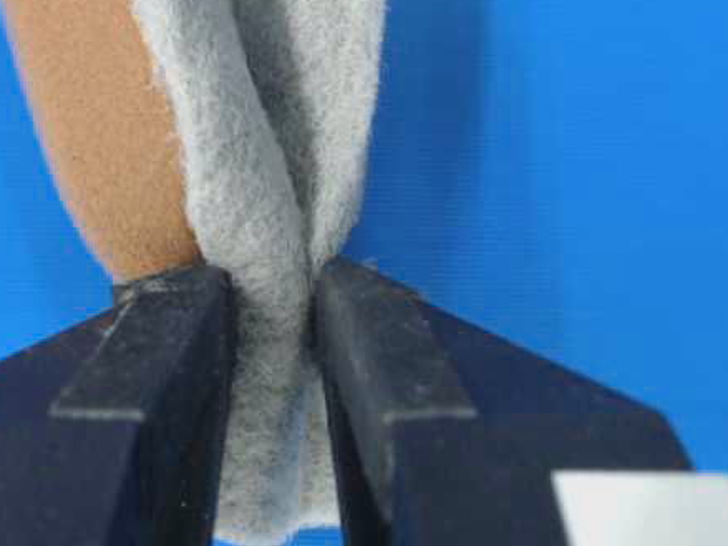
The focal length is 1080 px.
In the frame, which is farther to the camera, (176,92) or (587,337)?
(587,337)

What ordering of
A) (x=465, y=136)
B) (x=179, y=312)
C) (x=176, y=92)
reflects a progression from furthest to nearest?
(x=465, y=136)
(x=176, y=92)
(x=179, y=312)

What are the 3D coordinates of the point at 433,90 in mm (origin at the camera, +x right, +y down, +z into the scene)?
(11, -30, 177)

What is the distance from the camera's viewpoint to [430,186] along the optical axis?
0.585 ft

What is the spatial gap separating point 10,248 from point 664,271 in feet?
0.36

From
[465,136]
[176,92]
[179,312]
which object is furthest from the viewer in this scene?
[465,136]

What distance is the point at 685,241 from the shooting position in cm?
18.6

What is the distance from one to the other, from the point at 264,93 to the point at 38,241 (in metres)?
0.05

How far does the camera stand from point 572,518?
0.241 ft

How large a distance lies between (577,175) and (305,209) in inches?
2.05

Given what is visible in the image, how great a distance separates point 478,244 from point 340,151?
3.6cm

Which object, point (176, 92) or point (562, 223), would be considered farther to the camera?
point (562, 223)

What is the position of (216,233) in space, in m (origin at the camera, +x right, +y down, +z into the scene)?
(-0.020, -0.005, 0.146)

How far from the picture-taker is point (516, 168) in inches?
7.10

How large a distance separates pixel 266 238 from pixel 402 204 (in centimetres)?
3.6

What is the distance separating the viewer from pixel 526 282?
182 mm

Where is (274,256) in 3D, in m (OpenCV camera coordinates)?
(-0.012, -0.002, 0.149)

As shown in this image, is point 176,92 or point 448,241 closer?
point 176,92

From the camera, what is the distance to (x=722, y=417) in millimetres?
190

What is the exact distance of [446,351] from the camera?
0.333ft

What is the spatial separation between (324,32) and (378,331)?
61mm

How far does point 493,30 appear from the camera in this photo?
0.18 meters

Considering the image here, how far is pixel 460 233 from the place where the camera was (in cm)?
18.0
